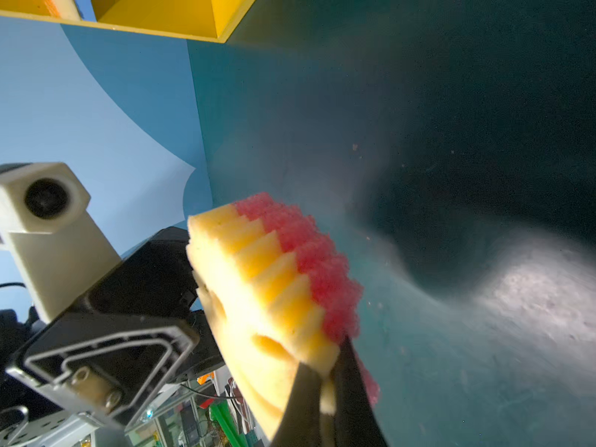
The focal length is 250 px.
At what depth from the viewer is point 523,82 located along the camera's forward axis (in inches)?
3.41

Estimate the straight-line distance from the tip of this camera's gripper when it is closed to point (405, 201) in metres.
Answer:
0.096

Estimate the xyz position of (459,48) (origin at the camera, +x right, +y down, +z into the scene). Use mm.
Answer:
(73, -74, 102)

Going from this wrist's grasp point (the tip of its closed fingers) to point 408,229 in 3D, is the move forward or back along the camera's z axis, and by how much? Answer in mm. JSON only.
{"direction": "forward", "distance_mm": 54}

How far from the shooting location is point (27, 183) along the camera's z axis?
5.53 inches

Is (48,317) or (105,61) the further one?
(105,61)

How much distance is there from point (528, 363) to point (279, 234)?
0.128 metres

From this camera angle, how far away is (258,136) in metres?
0.313

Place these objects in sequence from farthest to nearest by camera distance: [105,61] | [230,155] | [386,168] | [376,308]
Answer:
[105,61] → [230,155] → [376,308] → [386,168]

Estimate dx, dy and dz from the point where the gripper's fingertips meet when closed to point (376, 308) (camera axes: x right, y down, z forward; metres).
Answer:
(0.054, 0.018, 0.098)

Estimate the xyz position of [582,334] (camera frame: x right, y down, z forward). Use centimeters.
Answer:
(11.2, 4.1, 9.2)

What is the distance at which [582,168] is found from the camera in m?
0.079

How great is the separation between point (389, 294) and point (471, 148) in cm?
10.8

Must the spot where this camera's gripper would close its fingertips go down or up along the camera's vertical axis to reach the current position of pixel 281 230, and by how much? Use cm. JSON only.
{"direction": "up", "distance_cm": 4.1}

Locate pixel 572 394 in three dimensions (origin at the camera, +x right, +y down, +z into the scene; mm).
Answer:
(115, 67, 100)

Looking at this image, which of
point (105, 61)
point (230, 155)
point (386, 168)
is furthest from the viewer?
point (105, 61)

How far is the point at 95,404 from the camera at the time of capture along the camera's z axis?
0.152 metres

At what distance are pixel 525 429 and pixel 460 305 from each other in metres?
0.058

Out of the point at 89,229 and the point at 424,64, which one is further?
the point at 89,229

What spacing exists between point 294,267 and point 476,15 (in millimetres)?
123

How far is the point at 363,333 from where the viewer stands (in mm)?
219

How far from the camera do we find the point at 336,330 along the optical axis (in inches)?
3.23

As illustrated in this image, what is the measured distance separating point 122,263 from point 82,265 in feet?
0.061

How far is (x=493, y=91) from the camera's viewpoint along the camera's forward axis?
3.76 inches

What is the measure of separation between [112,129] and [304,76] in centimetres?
52.9

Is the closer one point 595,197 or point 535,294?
point 595,197

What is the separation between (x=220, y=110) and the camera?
16.63 inches
